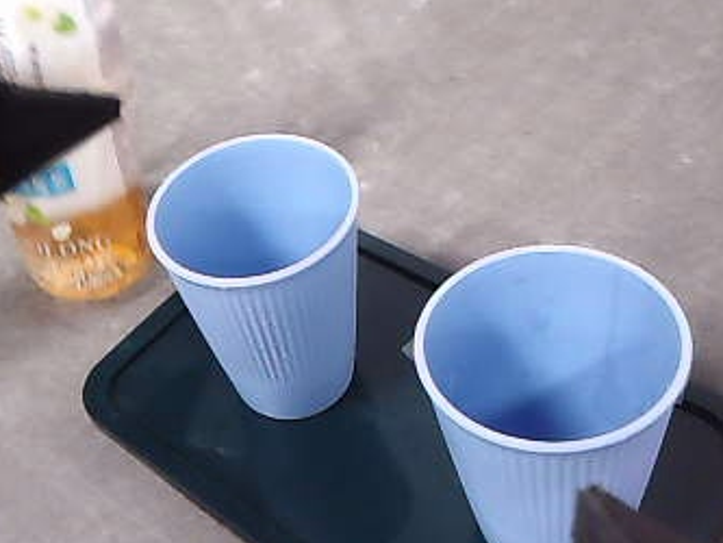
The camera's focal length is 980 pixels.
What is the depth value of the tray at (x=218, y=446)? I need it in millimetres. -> 434 millimetres
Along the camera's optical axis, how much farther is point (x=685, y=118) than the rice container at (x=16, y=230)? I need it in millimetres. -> This photo doesn't show any rice container.
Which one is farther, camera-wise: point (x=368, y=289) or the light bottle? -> Point (x=368, y=289)
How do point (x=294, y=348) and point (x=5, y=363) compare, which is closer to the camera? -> Point (x=294, y=348)
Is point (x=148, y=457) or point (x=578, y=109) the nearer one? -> Point (x=148, y=457)
